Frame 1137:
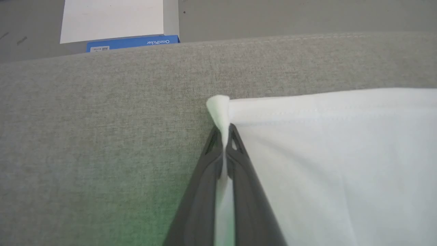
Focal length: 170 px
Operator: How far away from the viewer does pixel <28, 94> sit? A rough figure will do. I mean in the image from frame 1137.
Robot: Maybe 4 inches.
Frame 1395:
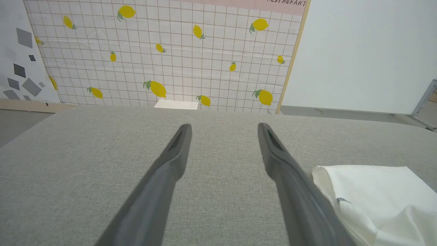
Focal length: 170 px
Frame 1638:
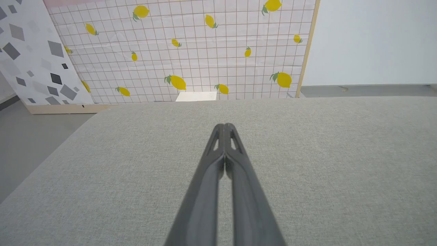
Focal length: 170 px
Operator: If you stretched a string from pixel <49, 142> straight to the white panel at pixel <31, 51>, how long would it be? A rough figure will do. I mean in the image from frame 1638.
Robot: About 20 inches, straight-line.
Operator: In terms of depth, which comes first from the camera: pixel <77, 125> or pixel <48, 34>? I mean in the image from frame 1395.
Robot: The closer one is pixel <77, 125>.
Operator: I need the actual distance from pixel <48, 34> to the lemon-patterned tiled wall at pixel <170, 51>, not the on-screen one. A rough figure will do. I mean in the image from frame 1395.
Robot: Just about 23 inches.
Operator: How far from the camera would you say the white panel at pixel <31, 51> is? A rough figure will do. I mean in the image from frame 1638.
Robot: Close to 34 inches.
